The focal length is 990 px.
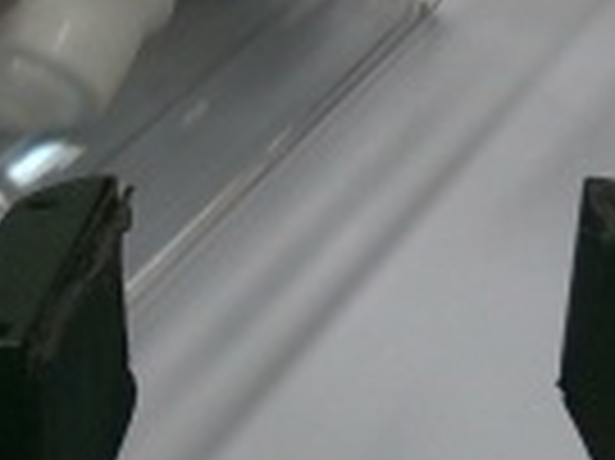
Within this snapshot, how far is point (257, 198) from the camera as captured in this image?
0.715 feet

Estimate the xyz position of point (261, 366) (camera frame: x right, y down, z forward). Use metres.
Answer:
(-0.009, 0.027, 0.193)

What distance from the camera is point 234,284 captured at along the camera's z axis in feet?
0.67

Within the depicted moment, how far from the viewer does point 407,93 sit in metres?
0.24

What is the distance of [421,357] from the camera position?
0.653 ft

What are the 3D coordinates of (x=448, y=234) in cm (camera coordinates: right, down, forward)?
(3.1, 0.1, 21.9)

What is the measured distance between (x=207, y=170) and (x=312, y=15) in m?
0.06

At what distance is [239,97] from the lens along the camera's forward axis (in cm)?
23.5

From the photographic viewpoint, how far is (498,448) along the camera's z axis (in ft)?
0.62

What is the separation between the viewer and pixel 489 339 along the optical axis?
0.668ft

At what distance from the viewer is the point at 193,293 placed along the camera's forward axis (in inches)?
7.93

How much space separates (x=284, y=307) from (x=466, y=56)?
0.09 meters

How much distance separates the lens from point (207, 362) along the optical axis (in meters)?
0.19

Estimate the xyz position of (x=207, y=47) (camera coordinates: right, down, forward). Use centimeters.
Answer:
(-2.4, -4.4, 24.1)

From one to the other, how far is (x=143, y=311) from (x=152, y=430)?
26 millimetres
